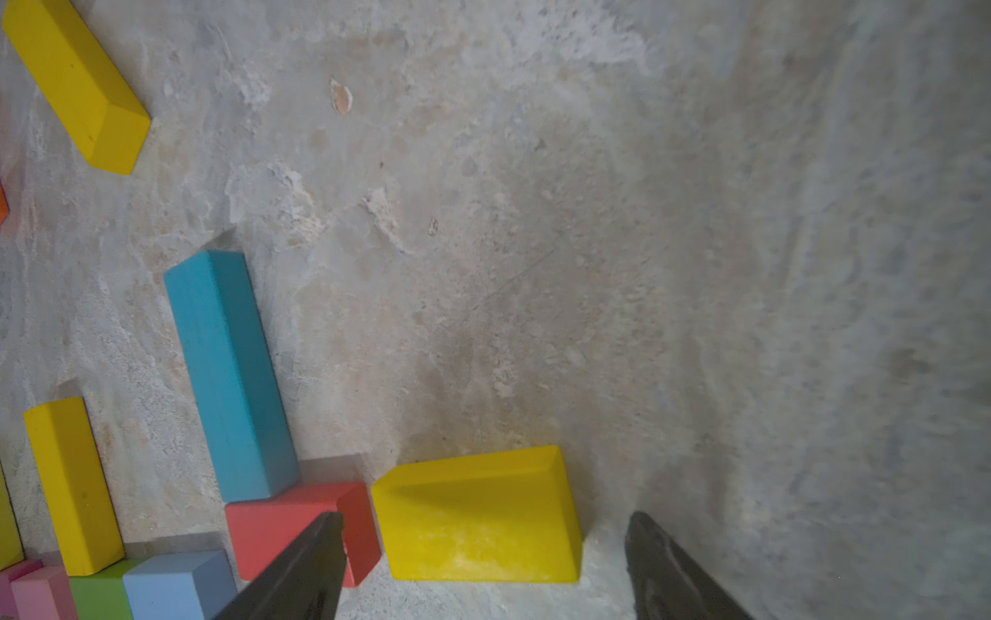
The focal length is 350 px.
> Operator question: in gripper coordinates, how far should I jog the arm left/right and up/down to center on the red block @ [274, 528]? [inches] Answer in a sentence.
To center the red block @ [274, 528] on the tool axis, the gripper moves 3.1 in to the left and 1.3 in down.
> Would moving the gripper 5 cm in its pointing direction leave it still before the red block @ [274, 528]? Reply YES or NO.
NO
